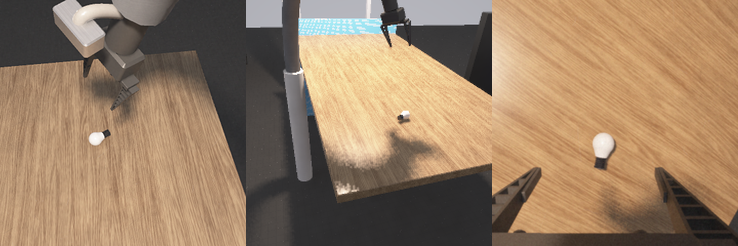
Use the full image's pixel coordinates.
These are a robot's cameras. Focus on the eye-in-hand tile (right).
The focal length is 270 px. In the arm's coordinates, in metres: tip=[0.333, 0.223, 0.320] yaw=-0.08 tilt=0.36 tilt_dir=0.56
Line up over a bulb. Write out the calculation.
Bulb: pixel (602, 149)
Where the gripper would land: (560, 136)
Error right in the picture ≈ 0.057 m
Error up in the picture ≈ -0.018 m
Picture right, in the arm's axes = (cos(yaw), sin(yaw)) = (cos(-0.08), sin(-0.08)) = (0.997, -0.080)
Picture up, in the arm's axes = (-sin(yaw), cos(yaw)) = (0.080, 0.997)
Move = error right × picture right + error up × picture up = 0.057 × (0.997, -0.080) + (-0.018) × (0.080, 0.997) = (0.055, -0.023) m
Goal = tip + move = (0.333, 0.223) + (0.055, -0.023) = (0.388, 0.200) m
Length of the move = √(0.055² + (-0.023)²) = 0.060 m
Lined up already (within 0.02 m)? 0.060 ≥ 0.02, so no
